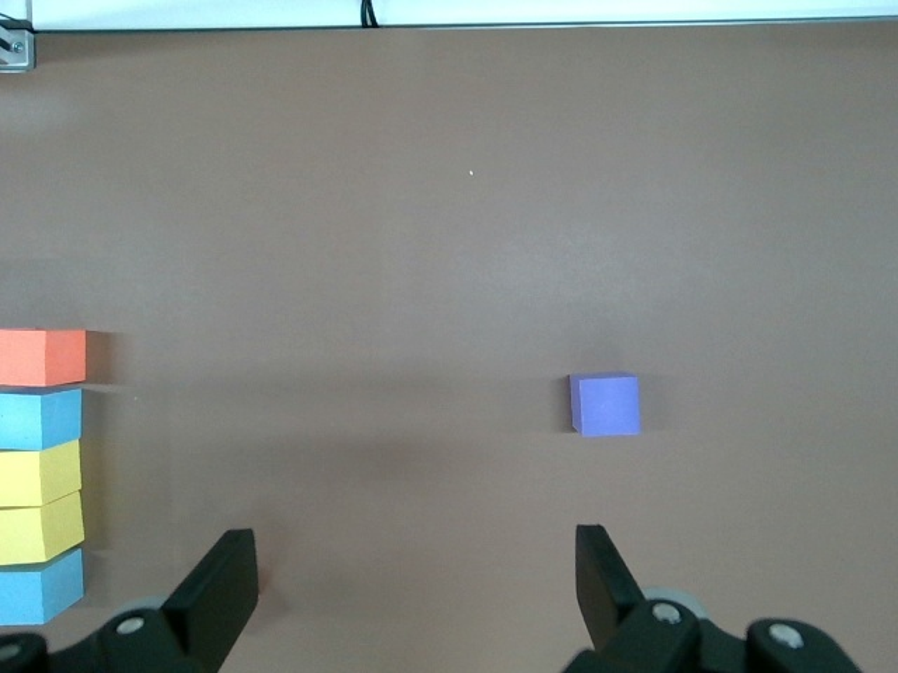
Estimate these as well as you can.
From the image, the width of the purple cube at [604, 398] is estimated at 2.7 inches.
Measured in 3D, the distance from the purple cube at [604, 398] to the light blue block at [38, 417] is 23.8 inches.
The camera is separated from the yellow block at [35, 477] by 22.9 inches.
